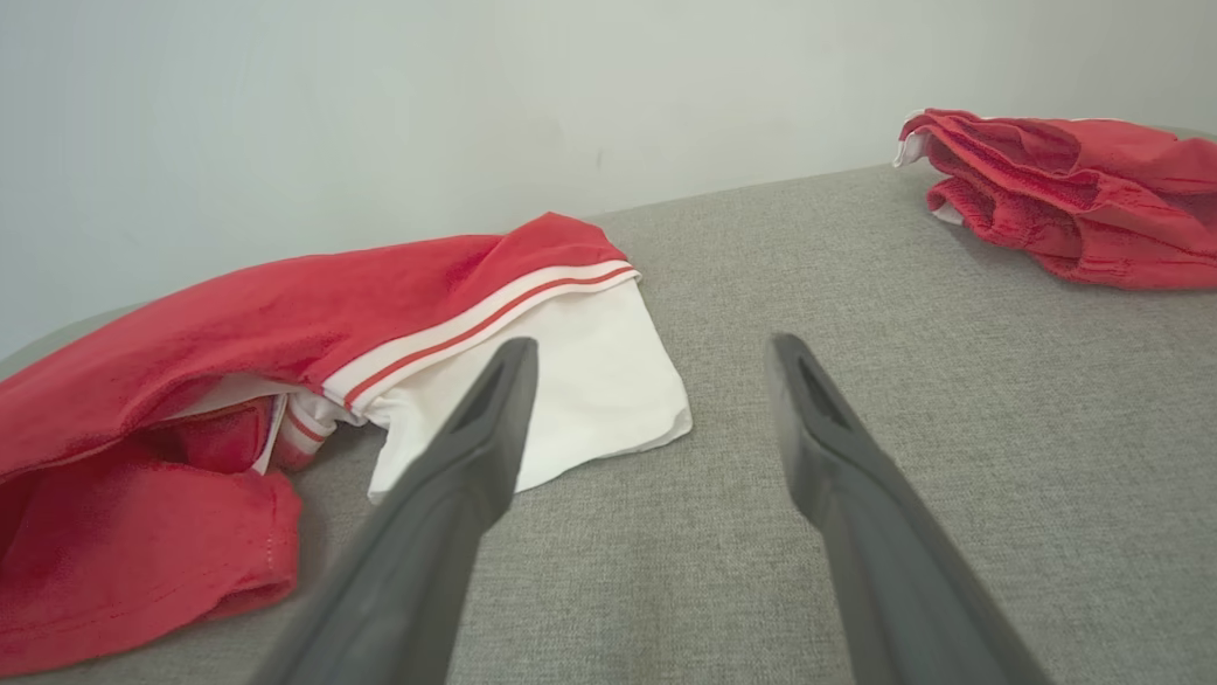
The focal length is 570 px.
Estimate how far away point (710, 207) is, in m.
0.400
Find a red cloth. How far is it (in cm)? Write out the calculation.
Location: (1134, 207)
Endpoints: (1146, 288), (1168, 132)
Size in pixels = √((1168 − 1146)² + (288 − 132)²) = 158 px
True size ≈ 6.5 cm
Depth = focal length × true size ÷ size in pixels = 570 × 6.5 ÷ 158 = 23.4 cm
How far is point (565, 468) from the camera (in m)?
0.217
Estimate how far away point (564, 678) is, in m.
0.160
